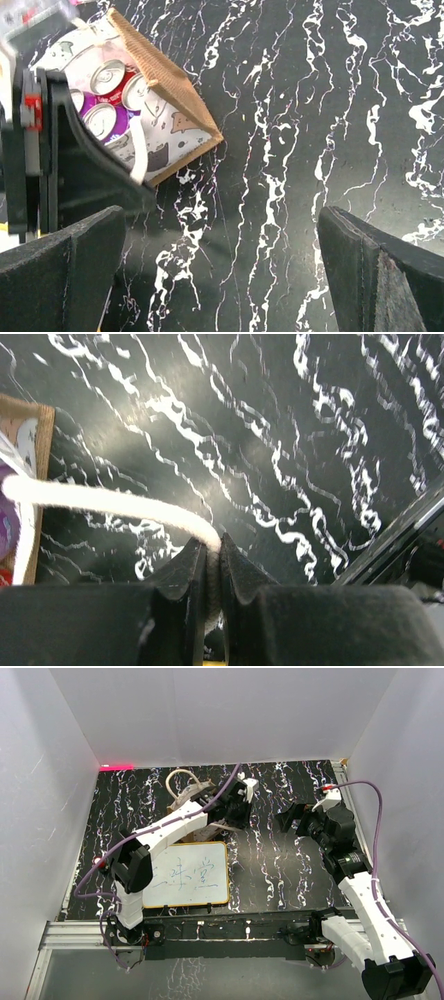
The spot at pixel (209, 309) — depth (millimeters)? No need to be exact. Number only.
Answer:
385
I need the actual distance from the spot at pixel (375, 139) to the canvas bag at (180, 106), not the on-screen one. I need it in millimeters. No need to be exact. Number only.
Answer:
225
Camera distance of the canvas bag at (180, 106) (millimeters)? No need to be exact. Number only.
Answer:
368
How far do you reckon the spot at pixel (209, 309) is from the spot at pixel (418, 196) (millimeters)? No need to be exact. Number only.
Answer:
261
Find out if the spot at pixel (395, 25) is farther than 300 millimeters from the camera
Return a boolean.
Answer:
True
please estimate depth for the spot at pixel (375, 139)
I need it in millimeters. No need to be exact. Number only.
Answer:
380
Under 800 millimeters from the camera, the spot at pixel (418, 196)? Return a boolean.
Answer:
True
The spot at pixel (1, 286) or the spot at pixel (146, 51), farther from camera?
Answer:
spot at pixel (146, 51)
